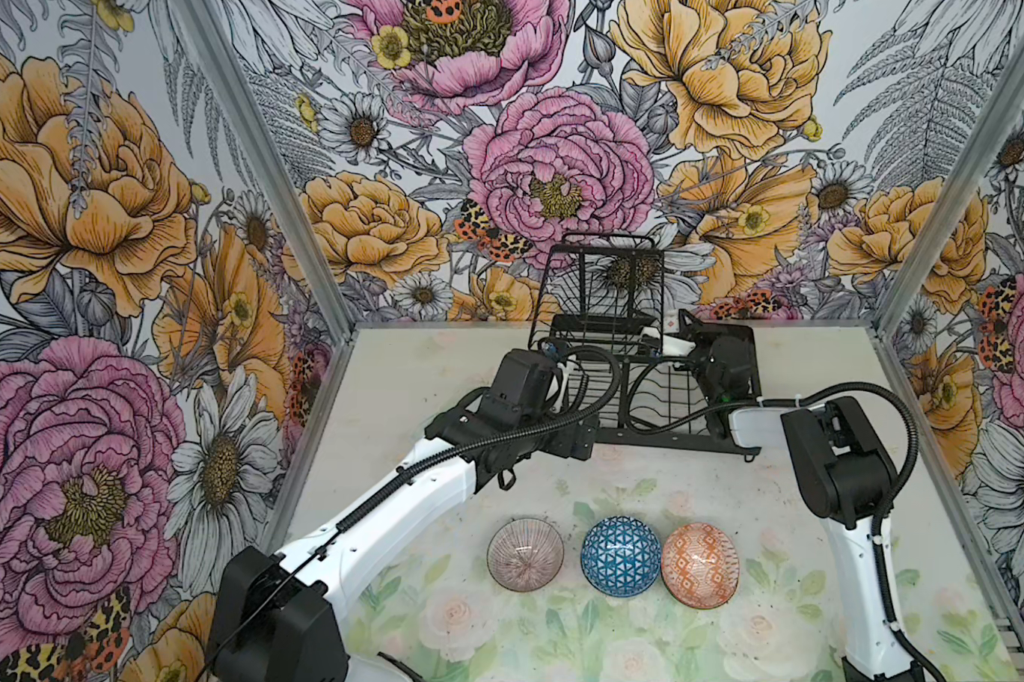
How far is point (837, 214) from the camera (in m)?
1.073
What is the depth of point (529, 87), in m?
0.897
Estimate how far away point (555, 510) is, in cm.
96.4
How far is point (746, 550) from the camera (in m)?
0.916
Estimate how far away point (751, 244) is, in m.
1.125
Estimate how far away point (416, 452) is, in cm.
55.0
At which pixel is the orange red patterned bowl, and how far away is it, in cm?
(699, 566), 86.5 cm
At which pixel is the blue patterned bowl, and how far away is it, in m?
(621, 554), 0.874 m
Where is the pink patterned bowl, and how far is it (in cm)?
(526, 553), 89.6 cm
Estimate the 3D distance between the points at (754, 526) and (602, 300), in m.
0.566
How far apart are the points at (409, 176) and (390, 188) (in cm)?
4.9
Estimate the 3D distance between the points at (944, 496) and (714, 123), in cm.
76.1
